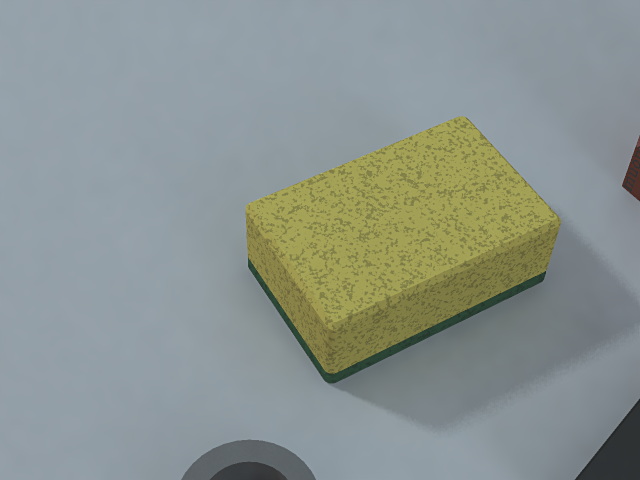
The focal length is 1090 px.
**How far is the sponge @ (x=398, y=245) from me, looking through this camera in centimeters?**
~40.1 cm

**Guess how far point (x=520, y=292) is from the lens. (in centimeters)**
~43.5 cm

**Report the depth value at point (x=498, y=95). (in centimeters)**
~50.7 cm

**does point (x=451, y=396) exceed 24 cm in distance from the camera
(Y/N)**
Y

**Give me the range from the camera to point (x=297, y=215). (in centimeters)**
~40.9 cm

**What's the distance to point (x=62, y=294) from the camera position in centimeters?**
~43.0 cm

**What's the 3D distance the sponge @ (x=398, y=245) to point (x=451, y=396) in centimeters?**
~6.0 cm

**How far into the scene is point (x=230, y=291), counting from the camera in centimeters?**
~43.3 cm

